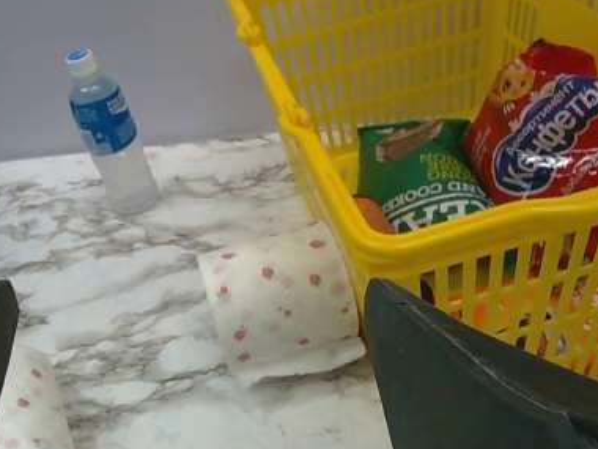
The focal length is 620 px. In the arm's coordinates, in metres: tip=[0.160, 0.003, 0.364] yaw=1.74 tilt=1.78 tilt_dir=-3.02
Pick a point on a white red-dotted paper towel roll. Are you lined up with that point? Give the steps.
White red-dotted paper towel roll: pixel (277, 290)
Where the gripper would land if it went straight down: below the picture
Offset right in the picture ≈ 0.003 m
Offset up in the picture ≈ 0.252 m
Picture right, in the arm's axes = (cos(yaw), sin(yaw)) = (cos(1.74), sin(1.74)) = (-0.168, 0.986)
Picture up, in the arm's axes = (-sin(yaw), cos(yaw)) = (-0.986, -0.168)
Move = offset right × picture right + offset up × picture up = 0.003 × (-0.168, 0.986) + 0.252 × (-0.986, -0.168) = (-0.249, -0.039) m
Target = tip + move = (0.160, 0.003) + (-0.249, -0.039) = (-0.089, -0.036) m
Length of the move = √((-0.249)² + (-0.039)²) = 0.252 m
Lined up (within 0.02 m)? 0.252 ≥ 0.02, so no
